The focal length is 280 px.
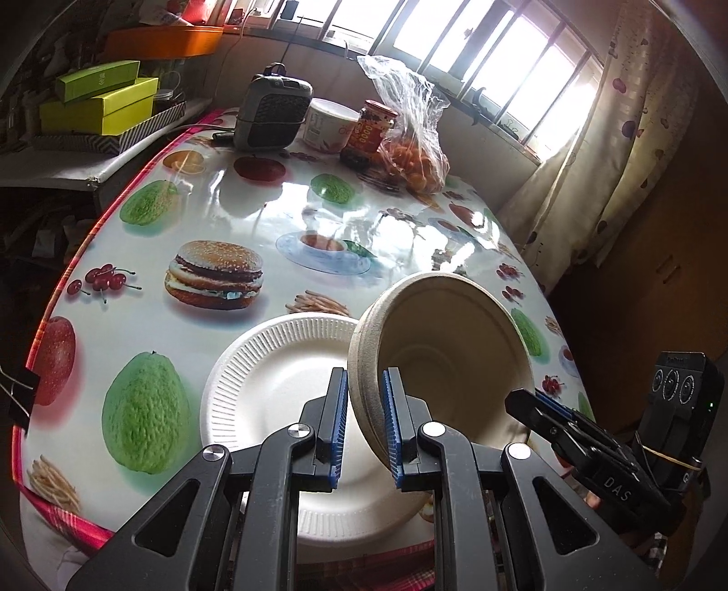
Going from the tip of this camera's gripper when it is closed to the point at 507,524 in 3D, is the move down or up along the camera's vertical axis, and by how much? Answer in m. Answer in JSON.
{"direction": "down", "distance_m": 0.022}

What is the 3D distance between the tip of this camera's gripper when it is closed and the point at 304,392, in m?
0.088

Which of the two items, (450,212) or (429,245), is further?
(450,212)

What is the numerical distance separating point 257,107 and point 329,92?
388 millimetres

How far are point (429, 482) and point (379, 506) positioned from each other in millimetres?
123

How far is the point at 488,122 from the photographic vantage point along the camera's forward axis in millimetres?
646

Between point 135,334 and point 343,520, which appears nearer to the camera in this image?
point 343,520

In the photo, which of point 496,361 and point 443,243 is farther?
point 443,243

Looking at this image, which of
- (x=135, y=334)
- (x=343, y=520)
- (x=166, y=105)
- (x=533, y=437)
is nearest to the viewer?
(x=343, y=520)

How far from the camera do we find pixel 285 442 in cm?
7.2

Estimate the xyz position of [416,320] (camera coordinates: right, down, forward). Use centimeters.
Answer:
(3.5, 1.0, 17.9)

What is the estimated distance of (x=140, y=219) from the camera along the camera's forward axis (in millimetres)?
224

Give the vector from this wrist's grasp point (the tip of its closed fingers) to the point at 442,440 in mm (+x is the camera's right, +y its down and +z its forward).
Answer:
(24, 5, -57)

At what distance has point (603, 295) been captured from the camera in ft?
2.662

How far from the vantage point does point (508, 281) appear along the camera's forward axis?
18.56 inches

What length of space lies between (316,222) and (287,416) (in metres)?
0.239

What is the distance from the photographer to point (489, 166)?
75.6cm

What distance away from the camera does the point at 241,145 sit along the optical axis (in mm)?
363

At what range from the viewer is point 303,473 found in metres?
0.066

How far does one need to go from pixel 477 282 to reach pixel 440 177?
274 mm

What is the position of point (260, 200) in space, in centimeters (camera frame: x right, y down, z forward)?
(-12.9, -13.3, 32.1)

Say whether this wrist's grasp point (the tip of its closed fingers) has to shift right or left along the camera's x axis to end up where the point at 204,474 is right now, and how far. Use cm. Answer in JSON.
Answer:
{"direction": "left", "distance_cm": 4.1}

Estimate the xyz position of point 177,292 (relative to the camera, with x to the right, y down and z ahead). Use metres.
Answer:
(-0.162, -0.012, 0.206)

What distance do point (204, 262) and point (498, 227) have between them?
64.0cm

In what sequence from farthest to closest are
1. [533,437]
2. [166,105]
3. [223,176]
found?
[166,105] → [223,176] → [533,437]

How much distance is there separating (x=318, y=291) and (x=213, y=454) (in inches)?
8.51

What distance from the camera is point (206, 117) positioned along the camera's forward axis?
425mm
